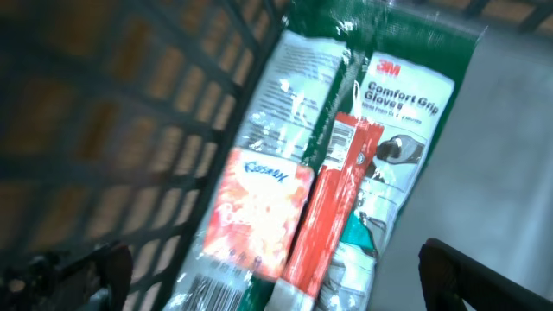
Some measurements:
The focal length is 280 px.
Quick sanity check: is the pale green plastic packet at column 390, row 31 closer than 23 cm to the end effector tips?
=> yes
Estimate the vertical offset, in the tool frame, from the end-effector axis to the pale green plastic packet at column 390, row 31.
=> up by 6.5 cm
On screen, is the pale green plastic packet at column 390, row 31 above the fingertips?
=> yes
